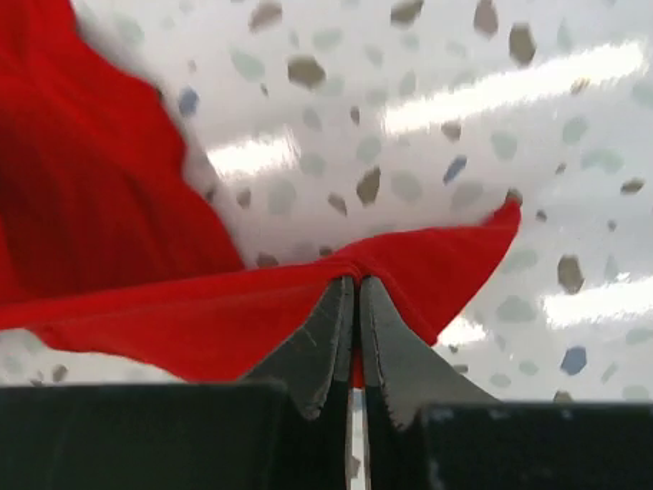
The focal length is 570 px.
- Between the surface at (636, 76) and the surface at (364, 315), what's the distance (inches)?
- Around 8.9 inches.
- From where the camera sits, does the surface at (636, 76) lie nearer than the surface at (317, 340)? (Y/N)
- N.
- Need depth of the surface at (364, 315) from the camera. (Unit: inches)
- Around 4.5 inches.
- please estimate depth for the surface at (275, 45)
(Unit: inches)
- Around 11.9 inches.
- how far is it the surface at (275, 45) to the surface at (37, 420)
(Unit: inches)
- Around 11.6 inches.
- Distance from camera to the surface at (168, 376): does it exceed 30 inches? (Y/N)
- N.
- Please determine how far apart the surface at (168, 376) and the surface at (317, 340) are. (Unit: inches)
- Around 10.6 inches.
